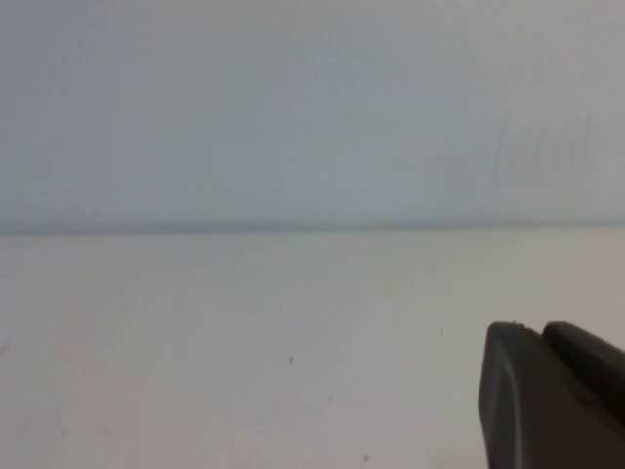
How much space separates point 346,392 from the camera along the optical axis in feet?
1.525

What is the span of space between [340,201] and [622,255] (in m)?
0.340

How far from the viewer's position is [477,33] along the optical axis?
660 millimetres

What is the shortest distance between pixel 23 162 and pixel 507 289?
600 millimetres

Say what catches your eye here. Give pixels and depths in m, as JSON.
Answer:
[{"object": "pale wall", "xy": [294, 108], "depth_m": 0.707}]

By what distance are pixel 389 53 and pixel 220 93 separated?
0.201 meters

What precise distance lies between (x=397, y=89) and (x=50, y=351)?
0.466 metres

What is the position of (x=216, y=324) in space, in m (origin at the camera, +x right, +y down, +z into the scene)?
(-0.091, 0.081, 0.579)

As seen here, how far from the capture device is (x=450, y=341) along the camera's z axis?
1.748 feet

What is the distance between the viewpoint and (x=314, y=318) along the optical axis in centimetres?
58.5

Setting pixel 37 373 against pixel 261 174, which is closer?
pixel 37 373

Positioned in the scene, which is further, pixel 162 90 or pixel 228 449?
pixel 162 90

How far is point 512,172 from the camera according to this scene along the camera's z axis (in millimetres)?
745

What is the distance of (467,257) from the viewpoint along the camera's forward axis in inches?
27.77

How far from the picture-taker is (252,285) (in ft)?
2.163

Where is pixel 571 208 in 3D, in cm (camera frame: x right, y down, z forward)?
(34.0, -4.4, 76.9)

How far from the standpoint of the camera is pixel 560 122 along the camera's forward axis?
2.339 ft
